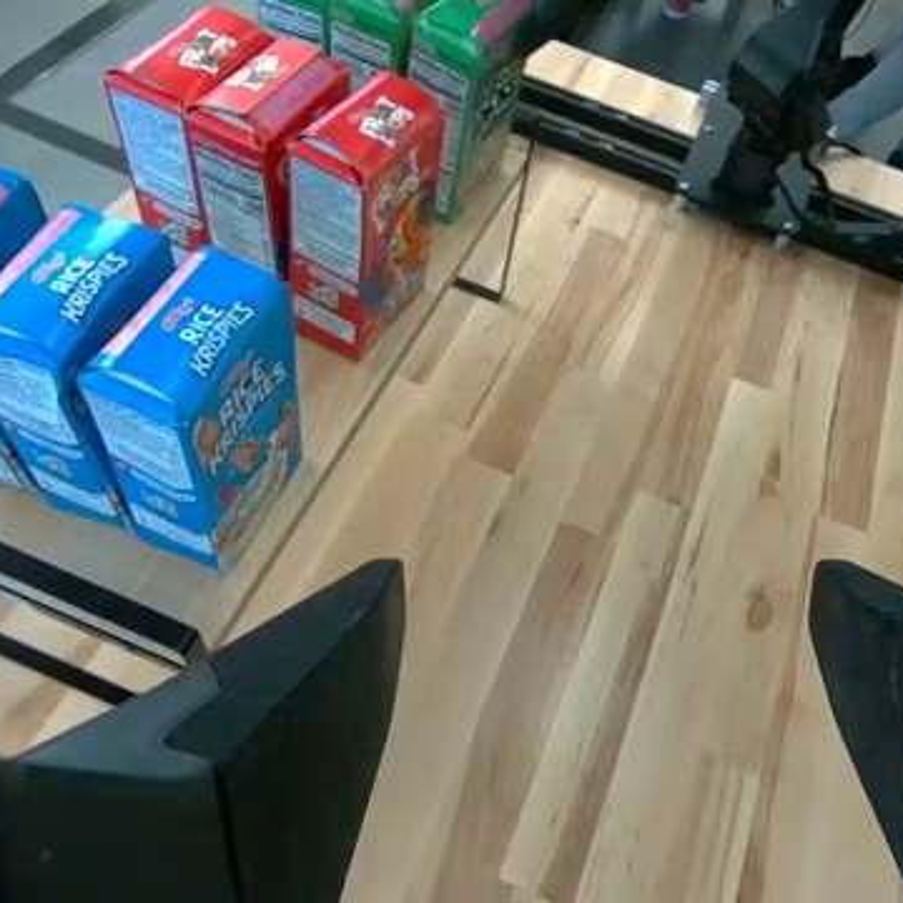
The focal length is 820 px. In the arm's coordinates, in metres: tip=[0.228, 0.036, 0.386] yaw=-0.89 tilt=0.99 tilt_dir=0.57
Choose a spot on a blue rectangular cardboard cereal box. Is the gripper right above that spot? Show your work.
Blue rectangular cardboard cereal box: at (91, 267)
Going straight down, the gripper lands: below the image
Gap right in the image ≈ -0.156 m
Gap up in the image ≈ 0.176 m
Image right, in the arm's axes = (cos(yaw), sin(yaw)) = (cos(-0.89), sin(-0.89)) = (0.629, -0.777)
Image up, in the arm's axes = (-sin(yaw), cos(yaw)) = (0.777, 0.629)
Move = gap right × image right + gap up × image up = -0.156 × (0.629, -0.777) + 0.176 × (0.777, 0.629) = (0.039, 0.232) m
Goal = tip + move = (0.228, 0.036) + (0.039, 0.232) = (0.267, 0.268) m
Distance to move = √(0.039² + 0.232²) = 0.235 m
Lined up (within 0.02 m)? 0.235 ≥ 0.02, so no
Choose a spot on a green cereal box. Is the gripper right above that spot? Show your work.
Green cereal box: at (465, 61)
Going straight down, the gripper lands: below the image
Gap right in the image ≈ -0.033 m
Gap up in the image ≈ 0.365 m
Image right, in the arm's axes = (cos(yaw), sin(yaw)) = (cos(-0.89), sin(-0.89)) = (0.629, -0.777)
Image up, in the arm's axes = (-sin(yaw), cos(yaw)) = (0.777, 0.629)
Move = gap right × image right + gap up × image up = -0.033 × (0.629, -0.777) + 0.365 × (0.777, 0.629) = (0.263, 0.255) m
Goal = tip + move = (0.228, 0.036) + (0.263, 0.255) = (0.491, 0.291) m
Distance to move = √(0.263² + 0.255²) = 0.366 m
Lined up (within 0.02 m)? 0.366 ≥ 0.02, so no
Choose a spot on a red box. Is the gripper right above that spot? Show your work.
Red box: at (364, 159)
Going straight down, the gripper lands: below the image
Gap right in the image ≈ -0.070 m
Gap up in the image ≈ 0.259 m
Image right, in the arm's axes = (cos(yaw), sin(yaw)) = (cos(-0.89), sin(-0.89)) = (0.629, -0.777)
Image up, in the arm's axes = (-sin(yaw), cos(yaw)) = (0.777, 0.629)
Move = gap right × image right + gap up × image up = -0.070 × (0.629, -0.777) + 0.259 × (0.777, 0.629) = (0.157, 0.217) m
Goal = tip + move = (0.228, 0.036) + (0.157, 0.217) = (0.385, 0.253) m
Distance to move = √(0.157² + 0.217²) = 0.268 m
Lined up (within 0.02 m)? 0.268 ≥ 0.02, so no
